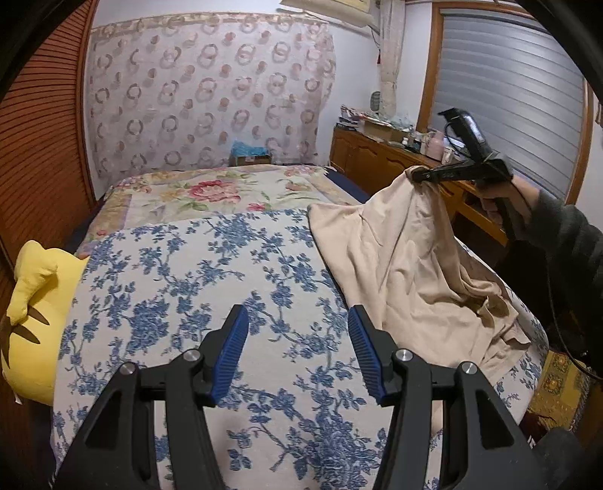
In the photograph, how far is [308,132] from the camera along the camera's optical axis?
2.057 meters

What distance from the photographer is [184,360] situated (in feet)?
0.226

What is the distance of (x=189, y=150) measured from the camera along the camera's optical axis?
1.732 meters

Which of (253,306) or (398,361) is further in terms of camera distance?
(253,306)

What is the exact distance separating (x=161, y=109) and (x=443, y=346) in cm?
217.4

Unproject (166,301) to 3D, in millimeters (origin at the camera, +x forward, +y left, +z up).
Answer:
(219, 145, -56)

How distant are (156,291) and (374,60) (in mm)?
2785

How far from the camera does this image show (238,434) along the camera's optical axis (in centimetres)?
12.9

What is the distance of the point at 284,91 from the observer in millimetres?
1736

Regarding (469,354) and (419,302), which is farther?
(419,302)

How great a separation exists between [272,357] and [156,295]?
147 millimetres

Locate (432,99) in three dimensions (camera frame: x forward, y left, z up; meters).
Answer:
(1.458, -1.161, 1.319)

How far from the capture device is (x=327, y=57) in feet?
5.322

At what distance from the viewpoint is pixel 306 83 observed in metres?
1.733

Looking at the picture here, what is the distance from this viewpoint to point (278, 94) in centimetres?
173.2

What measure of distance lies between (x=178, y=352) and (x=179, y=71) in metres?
2.077

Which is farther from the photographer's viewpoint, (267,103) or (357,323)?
(267,103)
